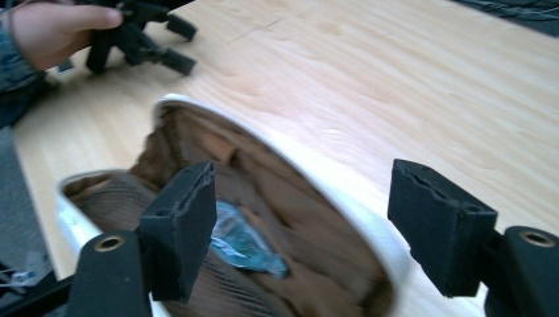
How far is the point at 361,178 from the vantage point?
0.269 meters

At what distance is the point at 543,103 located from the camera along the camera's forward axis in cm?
30.6

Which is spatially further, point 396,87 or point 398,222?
point 396,87

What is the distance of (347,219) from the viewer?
0.453ft

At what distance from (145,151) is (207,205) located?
178mm

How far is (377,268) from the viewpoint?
0.139 meters

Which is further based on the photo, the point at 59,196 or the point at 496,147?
the point at 496,147

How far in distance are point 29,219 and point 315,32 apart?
3.938 feet

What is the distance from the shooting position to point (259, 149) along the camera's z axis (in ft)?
0.561

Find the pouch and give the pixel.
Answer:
(330, 178)

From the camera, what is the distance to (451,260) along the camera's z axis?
70mm

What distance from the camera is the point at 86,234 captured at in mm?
164

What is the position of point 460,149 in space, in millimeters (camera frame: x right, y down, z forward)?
(180, -9, 280)

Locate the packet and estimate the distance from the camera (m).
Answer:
[241,243], 0.227 m

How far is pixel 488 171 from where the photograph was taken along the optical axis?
10.43 inches

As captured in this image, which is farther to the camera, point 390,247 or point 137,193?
point 137,193

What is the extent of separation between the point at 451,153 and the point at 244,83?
243 mm

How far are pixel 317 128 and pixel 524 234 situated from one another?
9.85 inches

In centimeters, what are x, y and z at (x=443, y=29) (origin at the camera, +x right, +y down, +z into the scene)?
(23.0, -18.0, 39.5)
